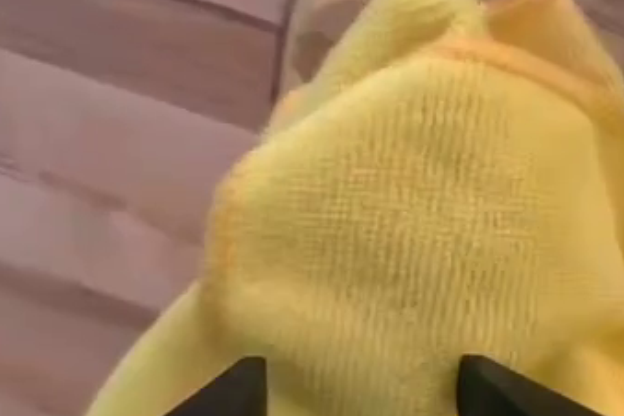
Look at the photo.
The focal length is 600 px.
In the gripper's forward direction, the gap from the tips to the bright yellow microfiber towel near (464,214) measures 18 millimetres.
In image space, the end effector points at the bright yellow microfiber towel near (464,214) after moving up.
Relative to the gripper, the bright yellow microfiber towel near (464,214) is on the right.
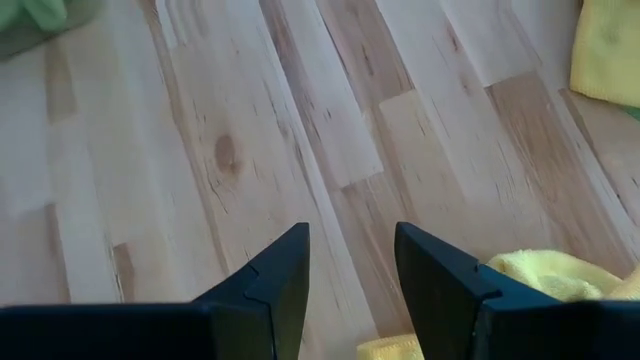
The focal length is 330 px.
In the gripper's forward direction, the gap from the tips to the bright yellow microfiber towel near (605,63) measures 123 millimetres.
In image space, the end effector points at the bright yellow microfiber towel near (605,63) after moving up.
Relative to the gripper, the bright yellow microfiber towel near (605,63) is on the right.
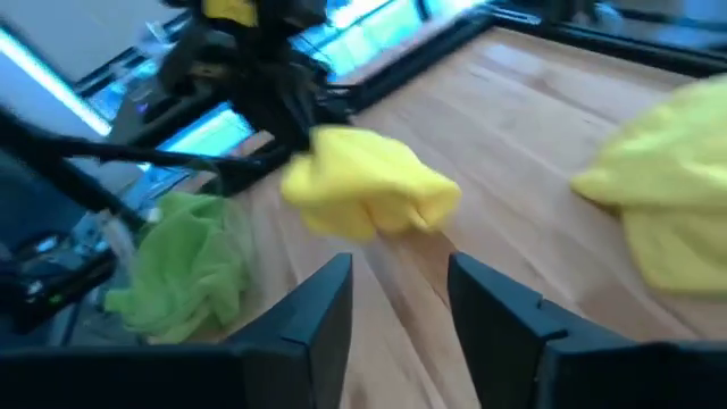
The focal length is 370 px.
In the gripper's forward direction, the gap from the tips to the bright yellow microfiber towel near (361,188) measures 181 millimetres.
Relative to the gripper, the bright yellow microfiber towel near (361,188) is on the left.
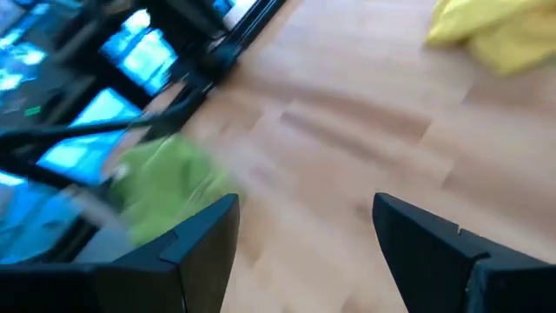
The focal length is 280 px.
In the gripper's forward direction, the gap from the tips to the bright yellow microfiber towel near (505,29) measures 284 millimetres.
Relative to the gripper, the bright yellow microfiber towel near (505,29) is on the right.
